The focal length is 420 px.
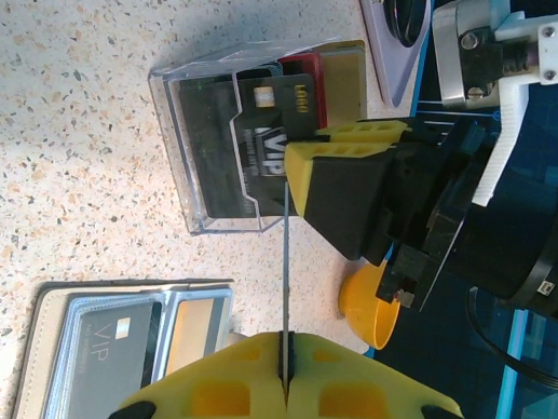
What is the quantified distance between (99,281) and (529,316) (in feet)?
2.156

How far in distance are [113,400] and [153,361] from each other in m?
0.030

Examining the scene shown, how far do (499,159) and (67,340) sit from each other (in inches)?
8.24

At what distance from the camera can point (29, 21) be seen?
172mm

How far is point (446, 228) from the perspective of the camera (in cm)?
15.9

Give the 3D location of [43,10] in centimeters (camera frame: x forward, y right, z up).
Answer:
(17.6, -10.0, 8.5)

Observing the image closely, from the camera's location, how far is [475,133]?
0.199 meters

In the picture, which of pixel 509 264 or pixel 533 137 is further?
pixel 533 137

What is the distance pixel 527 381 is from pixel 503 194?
60.1cm

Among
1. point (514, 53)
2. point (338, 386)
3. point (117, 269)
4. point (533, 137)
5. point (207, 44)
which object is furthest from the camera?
point (533, 137)

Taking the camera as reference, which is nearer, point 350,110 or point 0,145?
point 0,145

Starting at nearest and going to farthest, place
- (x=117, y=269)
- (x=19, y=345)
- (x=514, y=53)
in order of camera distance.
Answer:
(x=514, y=53) → (x=19, y=345) → (x=117, y=269)

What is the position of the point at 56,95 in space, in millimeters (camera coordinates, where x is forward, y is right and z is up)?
(187, -100, 51)

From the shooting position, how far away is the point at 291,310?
0.427 meters

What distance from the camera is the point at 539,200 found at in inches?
7.10

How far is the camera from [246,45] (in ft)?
0.918

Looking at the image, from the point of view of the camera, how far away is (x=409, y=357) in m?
0.735

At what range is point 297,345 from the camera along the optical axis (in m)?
0.082

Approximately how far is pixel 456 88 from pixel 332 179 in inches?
2.63

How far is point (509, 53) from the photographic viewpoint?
0.483ft

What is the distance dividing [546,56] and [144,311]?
0.743 feet

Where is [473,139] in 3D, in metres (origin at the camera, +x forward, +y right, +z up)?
(0.195, 0.091, 0.033)

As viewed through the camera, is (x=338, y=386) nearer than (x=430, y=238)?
Yes
